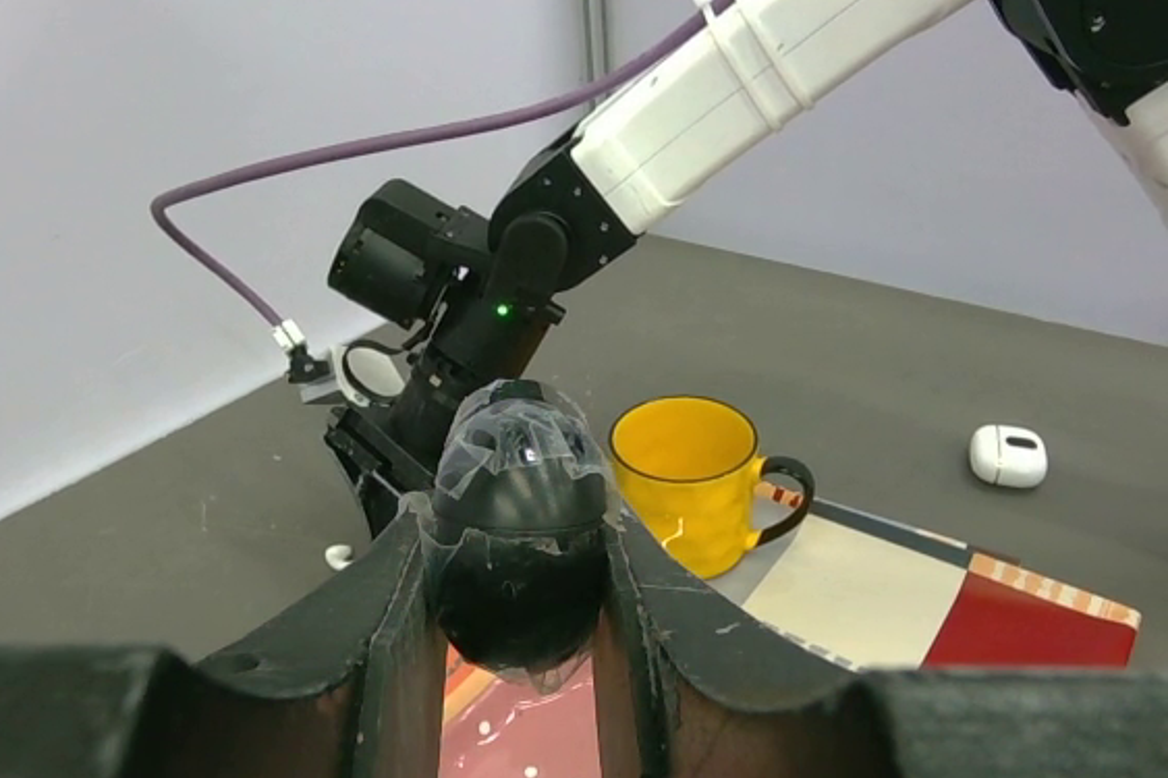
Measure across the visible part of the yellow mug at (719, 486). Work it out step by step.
Physical span ≈ 11.4 cm
Endpoints: (649, 401), (765, 542)
Span in pixels = √((765 - 649)² + (542 - 401)²) = 183 px
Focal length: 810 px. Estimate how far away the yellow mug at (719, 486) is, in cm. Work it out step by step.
Distance from the camera = focal length × physical span / span in pixels = 810 × 11.4 / 183 = 50.5 cm
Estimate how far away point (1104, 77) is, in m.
0.30
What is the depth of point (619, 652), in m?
0.09
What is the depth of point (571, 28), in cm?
96.6
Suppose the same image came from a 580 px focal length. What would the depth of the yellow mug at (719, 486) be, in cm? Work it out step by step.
Distance from the camera = focal length × physical span / span in pixels = 580 × 11.4 / 183 = 36.1 cm
